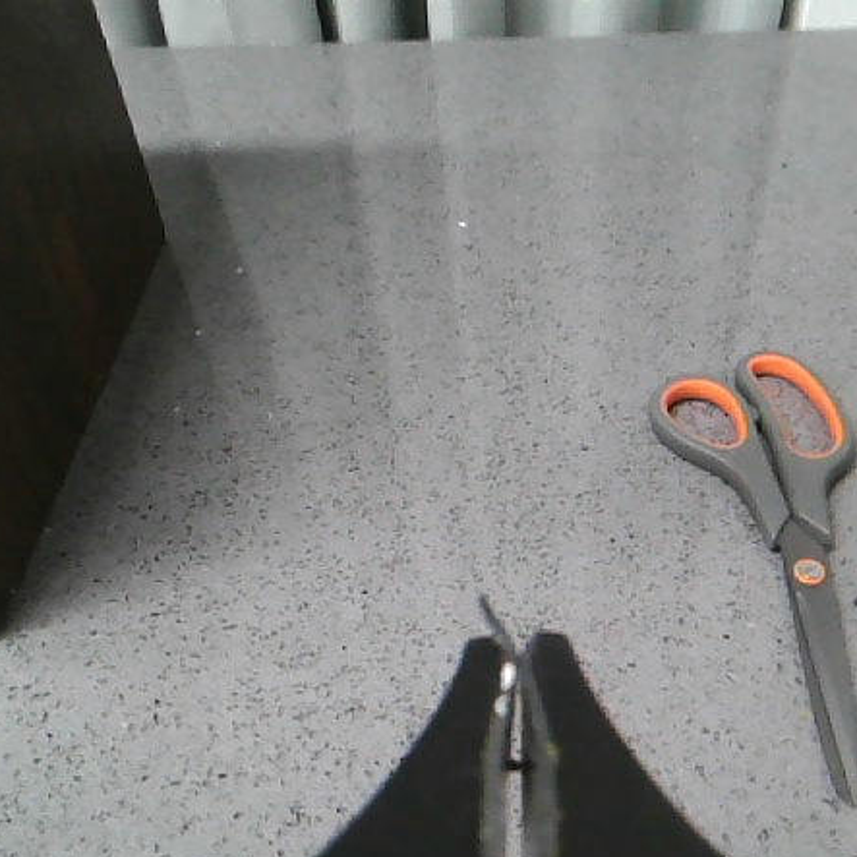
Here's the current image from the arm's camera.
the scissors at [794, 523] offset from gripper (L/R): right: 10.2cm
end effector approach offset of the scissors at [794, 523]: 21.6cm
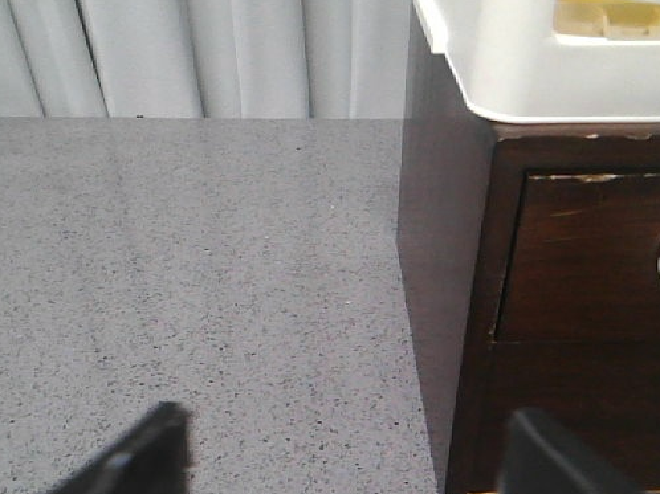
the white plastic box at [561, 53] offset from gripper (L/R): right: 7.0cm
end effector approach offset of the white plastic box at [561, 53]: 12.4cm
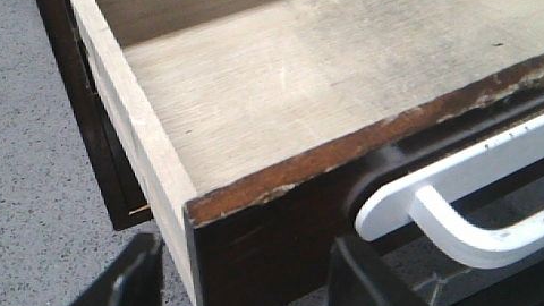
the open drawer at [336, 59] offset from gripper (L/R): right: 5.3cm
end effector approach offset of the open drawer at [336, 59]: 20.6cm
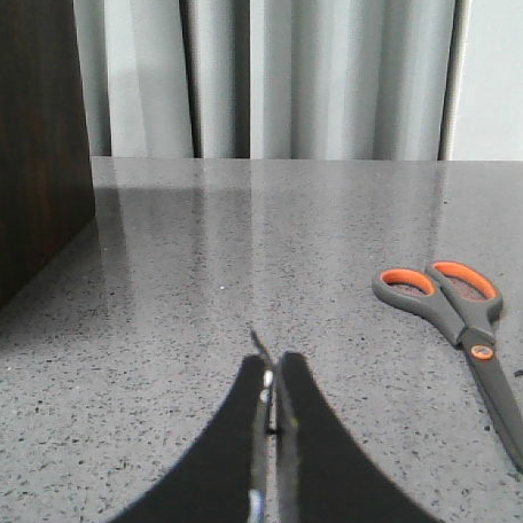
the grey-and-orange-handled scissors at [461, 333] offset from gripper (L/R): right: 10.5cm
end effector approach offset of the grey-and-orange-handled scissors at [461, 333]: 17.8cm
